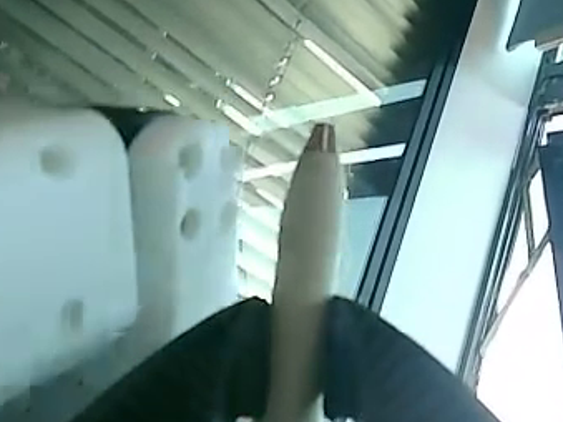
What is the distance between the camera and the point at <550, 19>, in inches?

approx. 34.6 inches

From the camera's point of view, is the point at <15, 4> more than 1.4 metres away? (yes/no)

no

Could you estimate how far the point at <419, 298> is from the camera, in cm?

approx. 87.9 centimetres

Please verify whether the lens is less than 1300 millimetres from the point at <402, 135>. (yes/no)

yes

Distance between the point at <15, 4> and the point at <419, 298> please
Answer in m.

approx. 0.530 metres

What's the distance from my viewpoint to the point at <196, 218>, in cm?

approx. 13.3 centimetres

